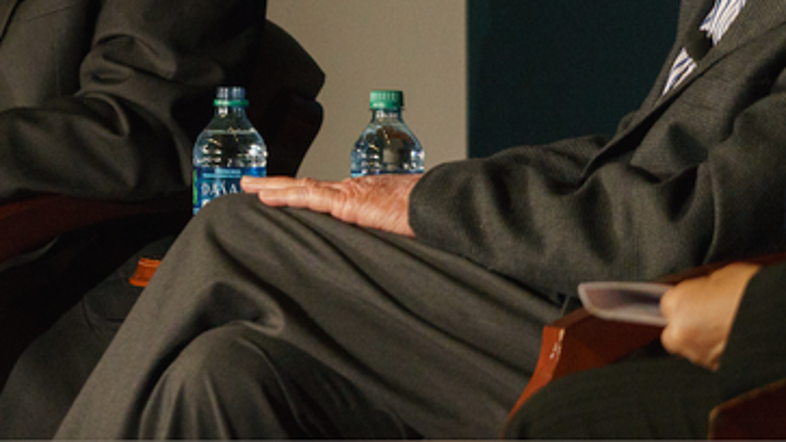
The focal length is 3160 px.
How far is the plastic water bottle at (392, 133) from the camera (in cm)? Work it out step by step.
Endpoints: (387, 89), (387, 174)
Real size ≈ 18.2 cm
Size in the image = 174 − 89 = 85 px
Depth = focal length × real size / size in the image = 3160 × 18.2 / 85 = 676.6 cm
